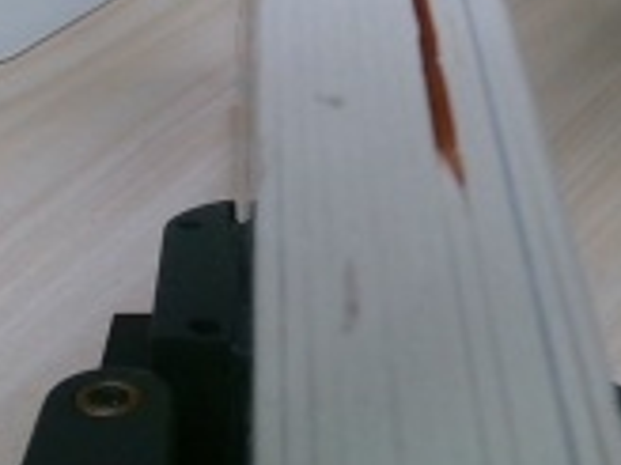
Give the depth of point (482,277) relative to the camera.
7.2 centimeters
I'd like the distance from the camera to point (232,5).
25.3 centimeters
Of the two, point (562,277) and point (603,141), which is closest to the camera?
point (562,277)
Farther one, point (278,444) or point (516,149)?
point (516,149)
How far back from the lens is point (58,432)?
7.4 centimeters
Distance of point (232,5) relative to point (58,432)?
20.0 centimeters
